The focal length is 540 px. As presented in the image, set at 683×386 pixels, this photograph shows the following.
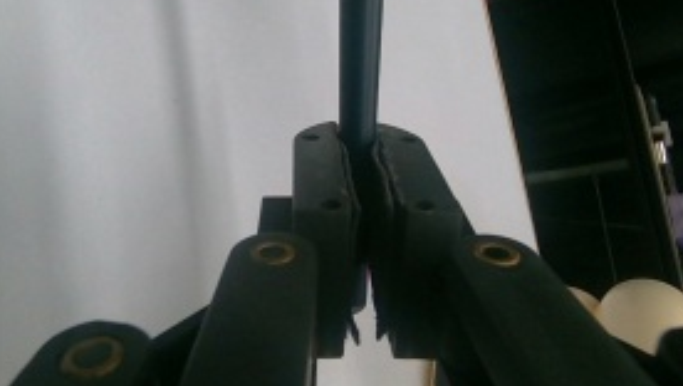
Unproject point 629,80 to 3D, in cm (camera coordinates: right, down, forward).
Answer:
(55.4, -21.8, 105.1)

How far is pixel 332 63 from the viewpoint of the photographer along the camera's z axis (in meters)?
0.21

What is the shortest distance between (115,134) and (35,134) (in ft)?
0.06

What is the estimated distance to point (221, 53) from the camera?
0.16 m

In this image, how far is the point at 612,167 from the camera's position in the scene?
151.8cm

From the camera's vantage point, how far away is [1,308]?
9.8cm

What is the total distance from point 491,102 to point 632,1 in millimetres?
1459

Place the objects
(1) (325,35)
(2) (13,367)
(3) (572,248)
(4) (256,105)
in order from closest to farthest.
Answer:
(2) (13,367) < (4) (256,105) < (1) (325,35) < (3) (572,248)

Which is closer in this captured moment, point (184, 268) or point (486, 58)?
point (184, 268)

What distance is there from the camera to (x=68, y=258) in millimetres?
110

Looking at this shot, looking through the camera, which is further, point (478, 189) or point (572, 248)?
point (572, 248)

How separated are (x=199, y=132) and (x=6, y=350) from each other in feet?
0.23

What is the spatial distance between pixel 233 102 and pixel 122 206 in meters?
0.05

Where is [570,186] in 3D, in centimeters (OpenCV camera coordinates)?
(65.8, -2.0, 159.0)

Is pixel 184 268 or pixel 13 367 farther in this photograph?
pixel 184 268

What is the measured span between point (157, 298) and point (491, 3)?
201.8 cm

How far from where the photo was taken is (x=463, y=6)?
390 millimetres

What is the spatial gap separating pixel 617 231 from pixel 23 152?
1687 mm

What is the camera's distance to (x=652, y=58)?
4.835 feet

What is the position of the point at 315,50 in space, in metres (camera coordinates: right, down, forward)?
(-0.010, -0.055, 0.206)

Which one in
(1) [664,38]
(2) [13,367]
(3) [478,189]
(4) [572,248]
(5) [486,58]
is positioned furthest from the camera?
(4) [572,248]

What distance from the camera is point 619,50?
1.06 meters

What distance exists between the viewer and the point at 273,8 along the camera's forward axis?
7.33 inches
